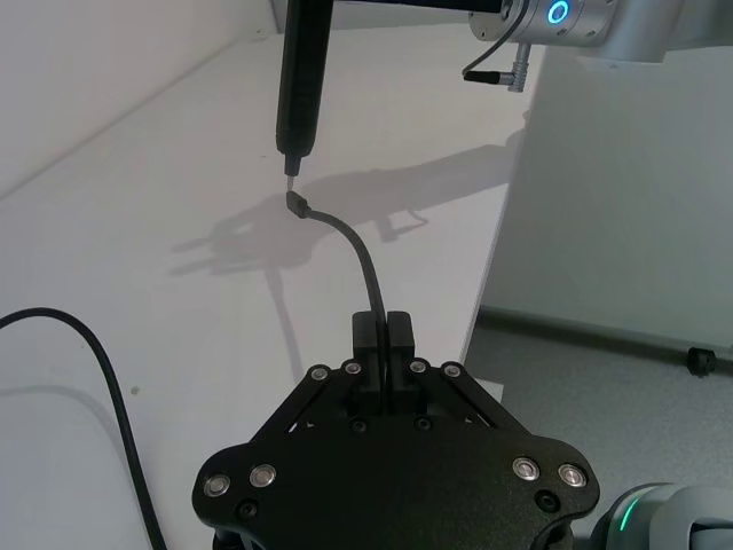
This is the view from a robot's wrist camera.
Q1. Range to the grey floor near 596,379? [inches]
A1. 37.3 in

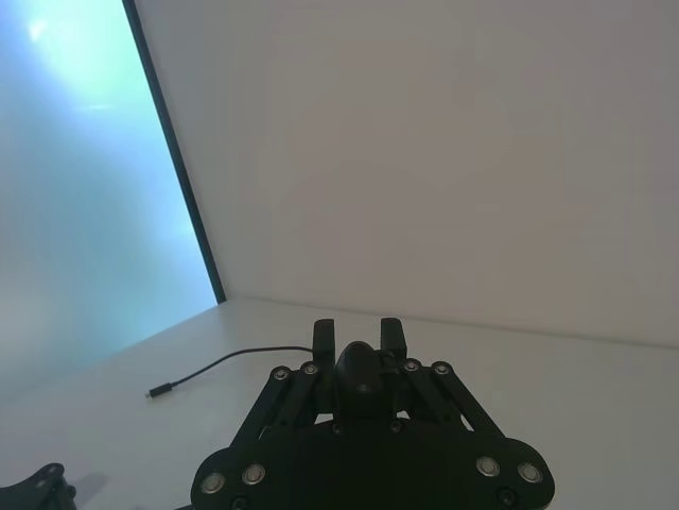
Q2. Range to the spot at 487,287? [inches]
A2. 22.3 in

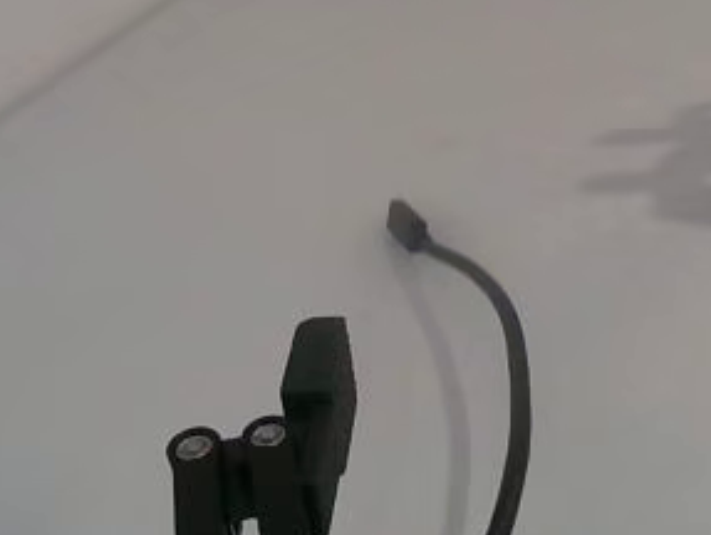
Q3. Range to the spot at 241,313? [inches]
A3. 13.9 in

